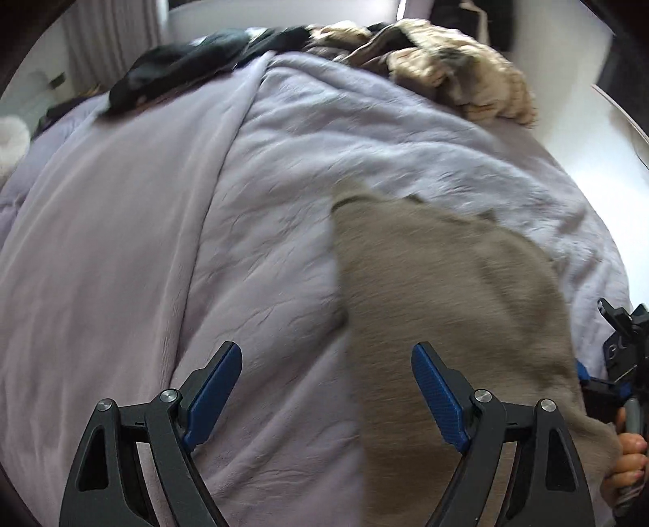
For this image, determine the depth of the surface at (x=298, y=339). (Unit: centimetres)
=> roughly 15.5 cm
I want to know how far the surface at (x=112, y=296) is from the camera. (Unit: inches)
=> roughly 6.5 in
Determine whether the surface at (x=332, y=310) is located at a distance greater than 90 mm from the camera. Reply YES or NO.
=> YES
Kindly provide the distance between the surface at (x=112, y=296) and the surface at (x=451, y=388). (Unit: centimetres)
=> roughly 25.5 cm
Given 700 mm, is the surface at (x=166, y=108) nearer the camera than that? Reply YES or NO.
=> YES
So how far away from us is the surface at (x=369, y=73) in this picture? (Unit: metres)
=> roughly 0.406 m
